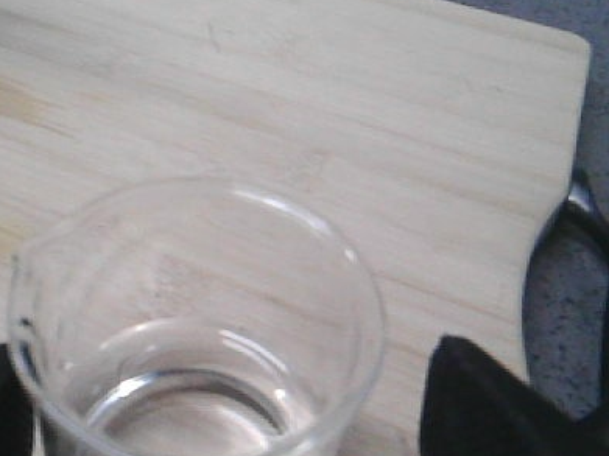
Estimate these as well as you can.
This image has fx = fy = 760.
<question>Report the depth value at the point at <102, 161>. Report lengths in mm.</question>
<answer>~210 millimeters</answer>
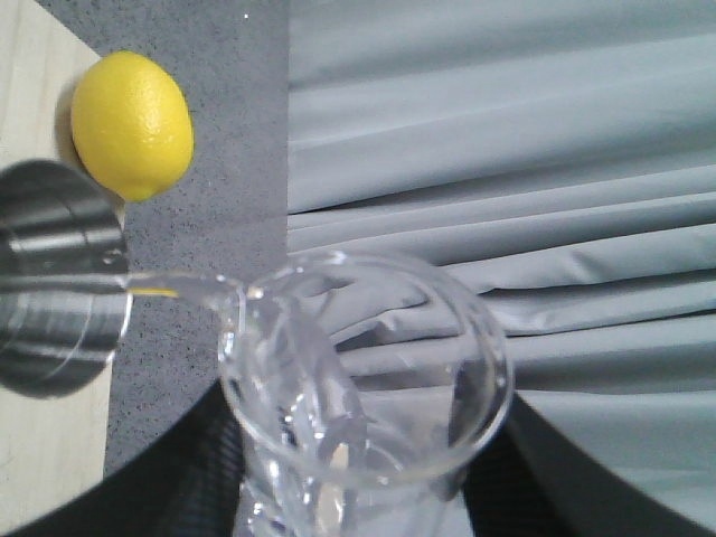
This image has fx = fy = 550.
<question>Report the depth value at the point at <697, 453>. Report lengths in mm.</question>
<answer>~535 millimeters</answer>
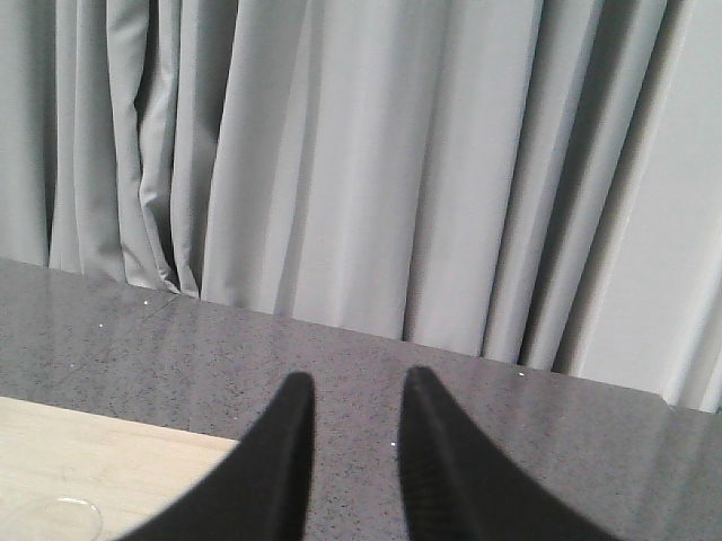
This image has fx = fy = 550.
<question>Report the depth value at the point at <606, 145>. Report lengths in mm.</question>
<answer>~674 millimeters</answer>
